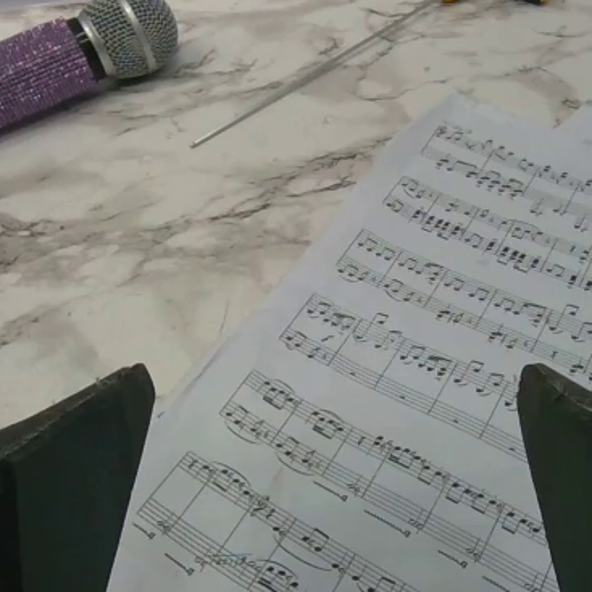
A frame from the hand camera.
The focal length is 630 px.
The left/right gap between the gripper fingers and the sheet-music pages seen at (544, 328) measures 8.6 centimetres right.
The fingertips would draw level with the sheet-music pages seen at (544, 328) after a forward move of 8.0 centimetres.
